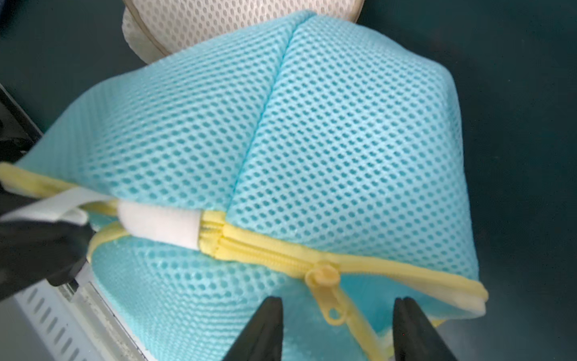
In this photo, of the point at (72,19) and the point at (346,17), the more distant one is the point at (72,19).
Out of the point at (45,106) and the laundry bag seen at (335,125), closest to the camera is the laundry bag seen at (335,125).
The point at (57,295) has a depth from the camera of 285 millimeters.
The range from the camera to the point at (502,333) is 152 millimeters.
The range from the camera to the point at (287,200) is 97 millimeters.
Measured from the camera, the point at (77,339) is 275 millimeters away.
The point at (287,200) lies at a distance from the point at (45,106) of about 313 millimeters.
